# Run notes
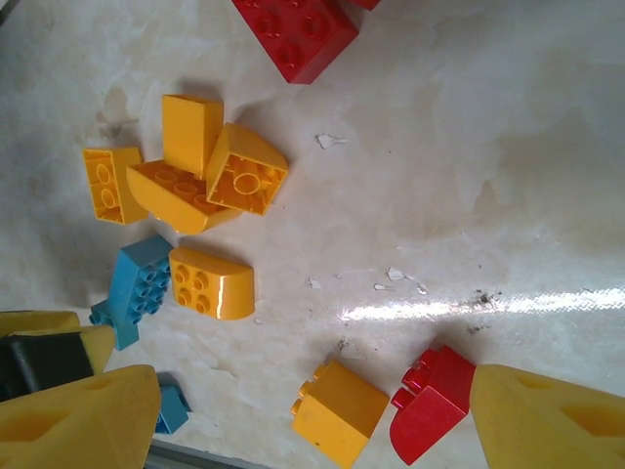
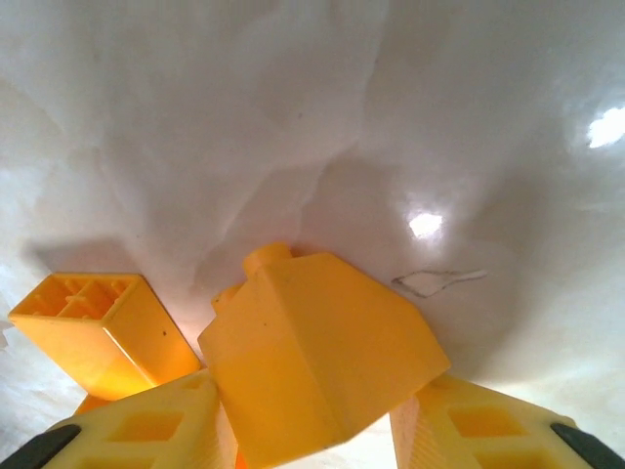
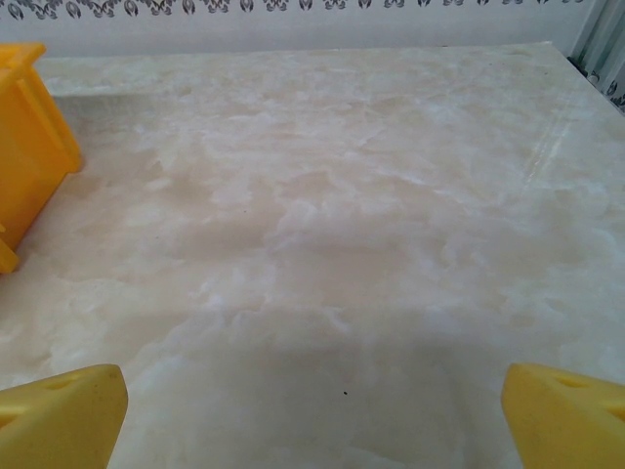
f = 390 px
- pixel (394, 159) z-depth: 278 millimetres
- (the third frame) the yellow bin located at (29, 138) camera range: 233 millimetres
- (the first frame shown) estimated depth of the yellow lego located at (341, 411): 195 millimetres
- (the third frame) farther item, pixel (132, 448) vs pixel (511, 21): pixel (511, 21)
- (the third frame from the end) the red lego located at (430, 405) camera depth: 163 millimetres
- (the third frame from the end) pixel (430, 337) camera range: 189 millimetres
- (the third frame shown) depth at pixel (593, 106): 321 millimetres
